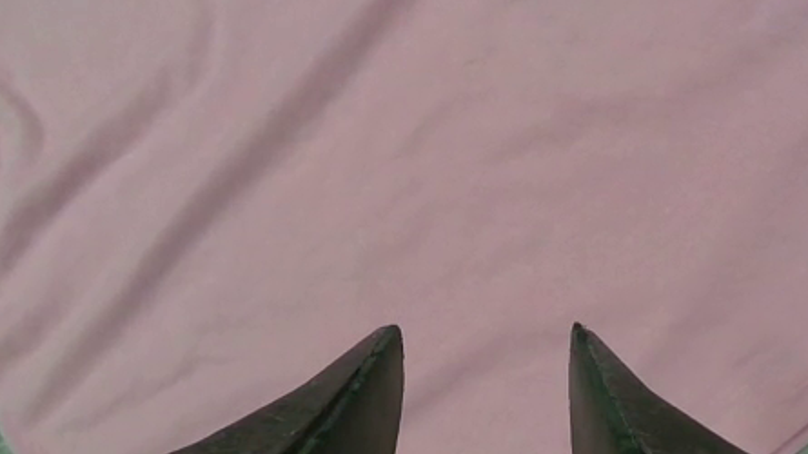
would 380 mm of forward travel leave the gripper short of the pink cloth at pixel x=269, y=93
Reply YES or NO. NO.
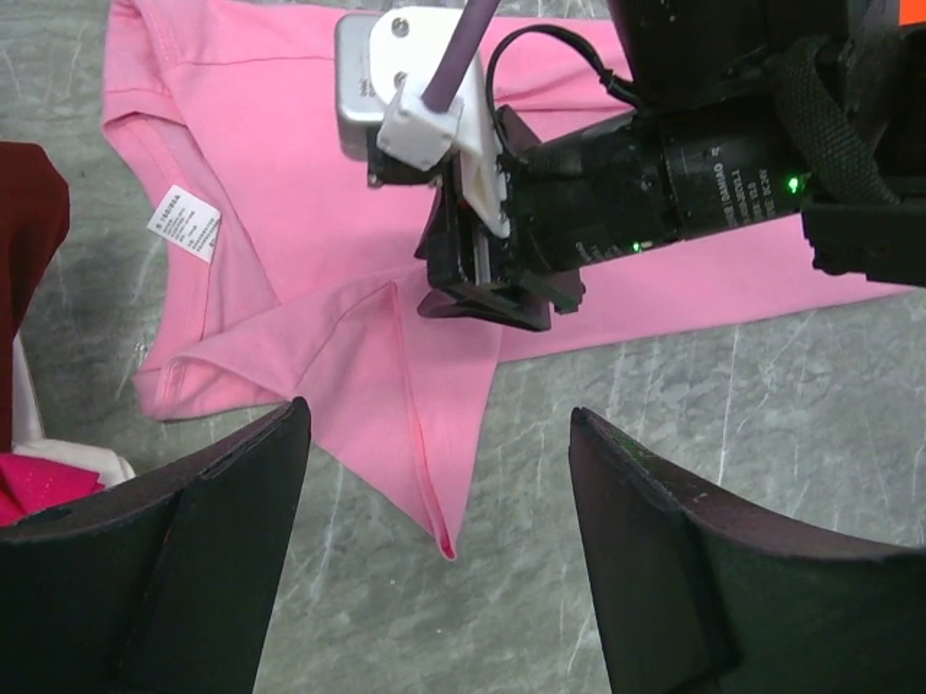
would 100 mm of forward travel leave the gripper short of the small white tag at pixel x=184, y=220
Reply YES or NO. YES.
